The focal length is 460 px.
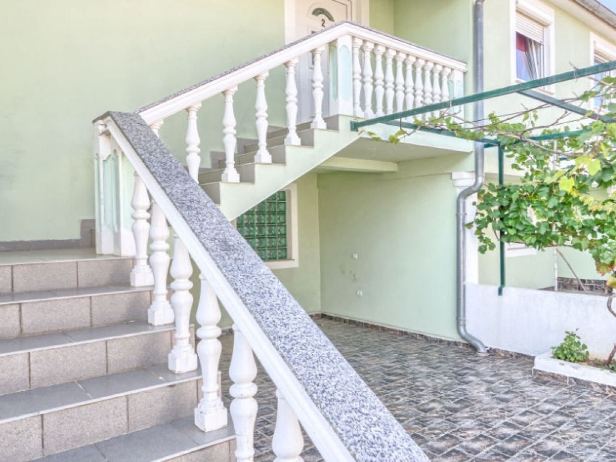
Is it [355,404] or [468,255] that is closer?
[355,404]

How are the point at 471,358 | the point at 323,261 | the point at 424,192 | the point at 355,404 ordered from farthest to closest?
1. the point at 323,261
2. the point at 424,192
3. the point at 471,358
4. the point at 355,404

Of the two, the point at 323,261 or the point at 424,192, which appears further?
the point at 323,261

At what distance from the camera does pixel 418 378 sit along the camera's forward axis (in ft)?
15.7

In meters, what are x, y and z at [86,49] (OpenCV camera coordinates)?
(-2.37, -1.95, 4.94)

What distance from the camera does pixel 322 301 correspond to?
26.4 feet

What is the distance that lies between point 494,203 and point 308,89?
306 centimetres

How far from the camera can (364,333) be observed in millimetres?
6932

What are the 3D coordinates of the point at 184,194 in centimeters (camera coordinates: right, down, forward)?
(-54, -16, 201)

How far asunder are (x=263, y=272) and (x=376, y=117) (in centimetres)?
365

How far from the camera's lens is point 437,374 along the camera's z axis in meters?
4.95

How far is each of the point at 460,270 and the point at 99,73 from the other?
4912 mm

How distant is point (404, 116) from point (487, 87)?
88.6 inches

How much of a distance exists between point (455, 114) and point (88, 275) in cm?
399

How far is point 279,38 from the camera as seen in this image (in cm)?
637

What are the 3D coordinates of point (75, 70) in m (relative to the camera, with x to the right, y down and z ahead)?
(-2.45, -1.70, 4.88)

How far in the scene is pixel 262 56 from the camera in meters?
4.00

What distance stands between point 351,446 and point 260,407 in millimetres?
3124

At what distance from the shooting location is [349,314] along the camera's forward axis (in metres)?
7.60

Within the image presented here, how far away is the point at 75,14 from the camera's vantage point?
16.0ft

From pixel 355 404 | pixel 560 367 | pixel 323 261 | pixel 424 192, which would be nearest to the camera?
pixel 355 404

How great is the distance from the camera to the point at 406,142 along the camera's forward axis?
5.18 meters

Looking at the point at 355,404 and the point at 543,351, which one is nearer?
the point at 355,404
